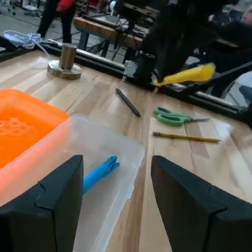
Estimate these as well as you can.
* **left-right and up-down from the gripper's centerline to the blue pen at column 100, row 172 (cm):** left by 1, then down by 11
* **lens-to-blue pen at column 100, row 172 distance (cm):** 32
